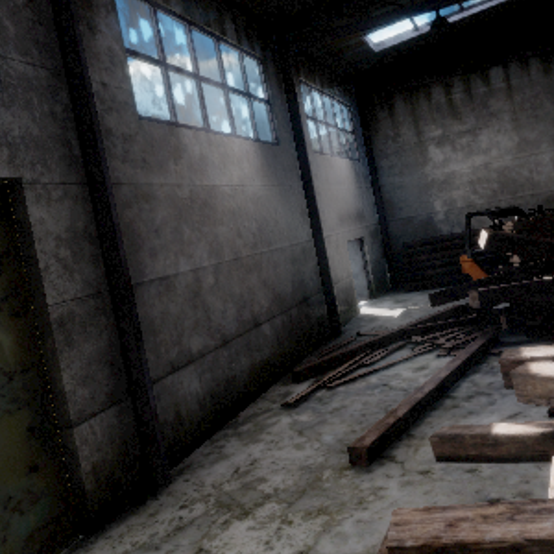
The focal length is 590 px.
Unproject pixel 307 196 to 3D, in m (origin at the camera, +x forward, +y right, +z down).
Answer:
(14.77, 0.81, -2.06)

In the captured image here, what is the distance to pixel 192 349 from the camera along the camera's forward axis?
29.7 ft

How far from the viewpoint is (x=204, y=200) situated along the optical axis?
32.9ft

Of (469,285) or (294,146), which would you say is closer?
(469,285)

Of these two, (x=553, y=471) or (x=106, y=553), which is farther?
(x=106, y=553)

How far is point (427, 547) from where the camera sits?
2227 millimetres

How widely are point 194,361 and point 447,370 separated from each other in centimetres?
388

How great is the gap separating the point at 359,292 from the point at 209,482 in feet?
43.7

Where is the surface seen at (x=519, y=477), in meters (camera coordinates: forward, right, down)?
(5.77, 2.42, 1.97)

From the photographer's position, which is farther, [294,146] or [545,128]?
[545,128]

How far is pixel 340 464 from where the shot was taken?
7.09 m

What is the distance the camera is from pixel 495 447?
14.9 ft

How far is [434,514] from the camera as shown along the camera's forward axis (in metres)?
2.37

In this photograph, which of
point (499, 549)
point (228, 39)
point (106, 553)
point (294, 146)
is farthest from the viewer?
point (294, 146)

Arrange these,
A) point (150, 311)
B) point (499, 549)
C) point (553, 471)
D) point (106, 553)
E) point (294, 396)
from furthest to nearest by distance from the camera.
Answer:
point (294, 396) > point (150, 311) > point (106, 553) > point (553, 471) > point (499, 549)

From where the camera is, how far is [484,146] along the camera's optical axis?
20.5 meters

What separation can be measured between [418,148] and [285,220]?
10.2 metres

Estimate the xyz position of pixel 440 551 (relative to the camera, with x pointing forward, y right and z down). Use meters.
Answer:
(2.21, 0.61, 1.01)

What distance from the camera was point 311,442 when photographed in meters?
8.03

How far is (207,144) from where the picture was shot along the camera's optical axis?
34.2 ft

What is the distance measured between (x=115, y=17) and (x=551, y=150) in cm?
1642

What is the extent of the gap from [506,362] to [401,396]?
205 inches

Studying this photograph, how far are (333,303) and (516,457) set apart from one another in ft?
34.5
